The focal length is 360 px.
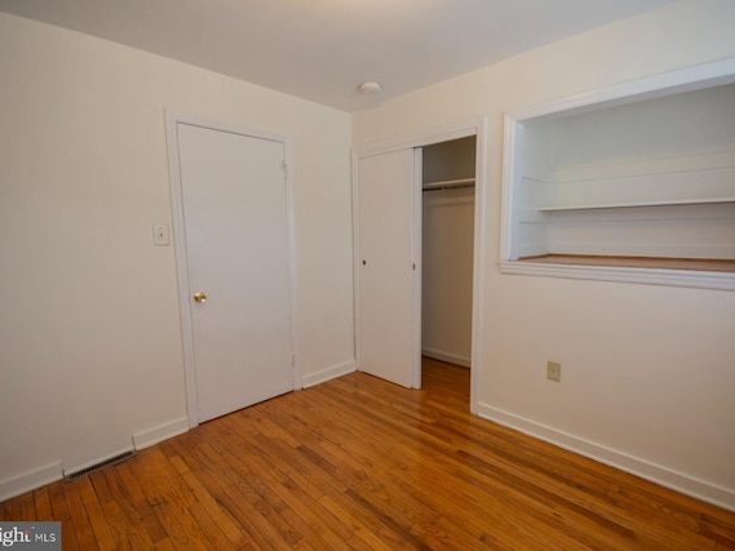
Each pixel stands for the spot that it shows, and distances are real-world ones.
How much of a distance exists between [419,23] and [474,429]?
7.93 ft

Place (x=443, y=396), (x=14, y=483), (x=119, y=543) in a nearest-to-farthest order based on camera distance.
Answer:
(x=119, y=543) → (x=14, y=483) → (x=443, y=396)

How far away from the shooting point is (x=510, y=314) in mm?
2320

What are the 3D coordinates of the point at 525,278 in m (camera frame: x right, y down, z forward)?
(1.00, 0.02, 2.23)

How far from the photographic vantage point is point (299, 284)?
9.83 feet

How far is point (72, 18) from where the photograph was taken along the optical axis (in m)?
1.84

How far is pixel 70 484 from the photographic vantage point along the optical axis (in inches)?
78.2

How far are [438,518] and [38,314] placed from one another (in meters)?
2.25

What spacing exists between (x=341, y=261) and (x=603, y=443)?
2.30 m

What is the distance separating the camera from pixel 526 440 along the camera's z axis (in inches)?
87.8

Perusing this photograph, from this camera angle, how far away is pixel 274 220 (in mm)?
2789

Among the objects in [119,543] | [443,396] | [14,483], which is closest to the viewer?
[119,543]

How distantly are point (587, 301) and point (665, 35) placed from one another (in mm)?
1342

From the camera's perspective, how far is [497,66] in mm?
2232

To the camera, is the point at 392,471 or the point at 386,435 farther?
the point at 386,435

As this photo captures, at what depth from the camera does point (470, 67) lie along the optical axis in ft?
7.57

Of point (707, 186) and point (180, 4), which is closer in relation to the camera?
point (180, 4)

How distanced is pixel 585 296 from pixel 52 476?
3074mm

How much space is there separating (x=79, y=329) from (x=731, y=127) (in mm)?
3812

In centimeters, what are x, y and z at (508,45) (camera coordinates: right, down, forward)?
(81, -132, 203)

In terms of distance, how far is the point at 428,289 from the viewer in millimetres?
3742

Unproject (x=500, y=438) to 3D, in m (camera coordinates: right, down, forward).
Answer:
(0.85, 1.04, 2.26)
